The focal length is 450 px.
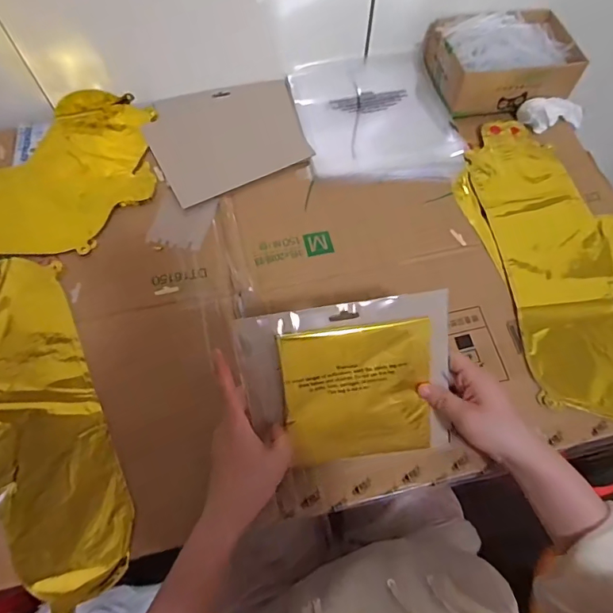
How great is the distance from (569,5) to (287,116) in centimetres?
94.1

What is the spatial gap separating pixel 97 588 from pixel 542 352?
20.21 inches

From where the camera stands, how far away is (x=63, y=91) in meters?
0.619

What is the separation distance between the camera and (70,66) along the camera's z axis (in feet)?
1.967

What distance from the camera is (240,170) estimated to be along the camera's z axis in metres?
0.661

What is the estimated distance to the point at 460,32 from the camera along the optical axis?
63.8 centimetres

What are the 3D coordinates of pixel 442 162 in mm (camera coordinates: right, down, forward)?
(194, -204, 638)

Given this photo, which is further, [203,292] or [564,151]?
[564,151]

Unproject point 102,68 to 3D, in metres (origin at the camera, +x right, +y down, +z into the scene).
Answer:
(-0.280, -0.327, 0.625)

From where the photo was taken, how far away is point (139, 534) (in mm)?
432

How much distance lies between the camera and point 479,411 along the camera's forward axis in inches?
16.05

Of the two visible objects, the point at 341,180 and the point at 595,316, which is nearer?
the point at 595,316

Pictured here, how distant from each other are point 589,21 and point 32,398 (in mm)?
1430

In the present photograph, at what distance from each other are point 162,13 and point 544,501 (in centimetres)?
74.1

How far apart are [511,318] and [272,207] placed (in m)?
0.322

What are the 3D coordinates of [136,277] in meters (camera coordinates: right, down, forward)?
(-0.202, -0.034, 0.539)

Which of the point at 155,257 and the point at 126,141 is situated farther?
the point at 126,141

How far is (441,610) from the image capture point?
1.172ft

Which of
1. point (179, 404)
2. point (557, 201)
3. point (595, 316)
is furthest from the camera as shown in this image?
point (557, 201)

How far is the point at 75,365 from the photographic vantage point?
0.496 metres

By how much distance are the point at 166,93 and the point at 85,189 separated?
212 mm

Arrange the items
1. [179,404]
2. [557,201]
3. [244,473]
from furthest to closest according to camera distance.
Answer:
[557,201] → [179,404] → [244,473]

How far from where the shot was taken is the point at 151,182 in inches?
23.55
